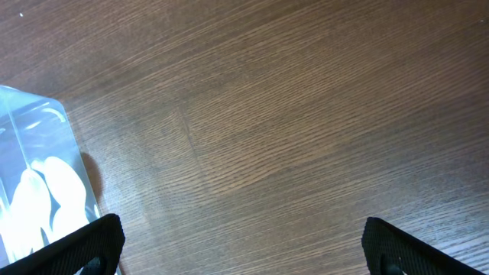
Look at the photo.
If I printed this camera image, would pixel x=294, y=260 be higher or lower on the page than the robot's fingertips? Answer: lower
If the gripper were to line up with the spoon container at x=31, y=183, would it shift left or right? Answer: left
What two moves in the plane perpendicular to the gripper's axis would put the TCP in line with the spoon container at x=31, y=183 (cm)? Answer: left by 23.3 / down by 8.9
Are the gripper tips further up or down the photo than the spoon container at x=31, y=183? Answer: down
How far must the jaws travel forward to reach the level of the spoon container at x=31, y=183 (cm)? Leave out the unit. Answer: 15.1
